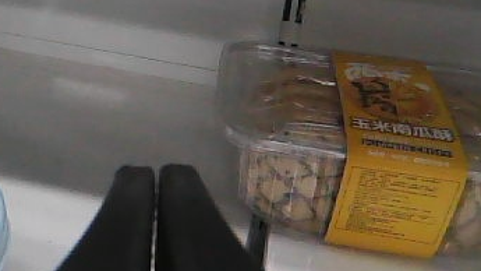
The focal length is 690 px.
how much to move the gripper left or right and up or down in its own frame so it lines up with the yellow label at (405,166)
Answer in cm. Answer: 15.8 centimeters to the right / 15.6 centimeters down
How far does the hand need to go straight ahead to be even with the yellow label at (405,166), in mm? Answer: 275 millimeters
